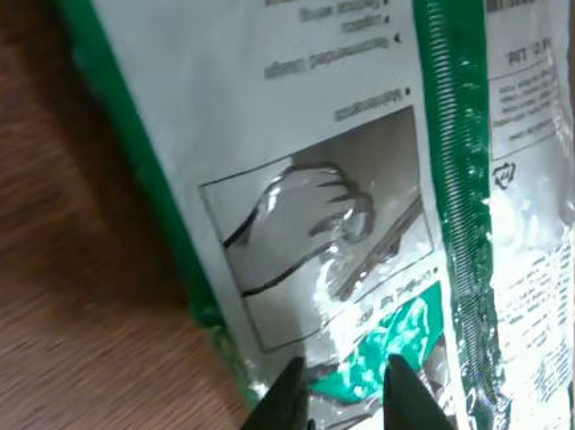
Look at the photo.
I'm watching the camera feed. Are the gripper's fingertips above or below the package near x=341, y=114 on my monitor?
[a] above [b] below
b
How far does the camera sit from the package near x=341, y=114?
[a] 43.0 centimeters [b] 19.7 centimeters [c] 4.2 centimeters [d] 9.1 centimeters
d
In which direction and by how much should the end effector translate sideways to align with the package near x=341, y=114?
0.1 centimeters to the left
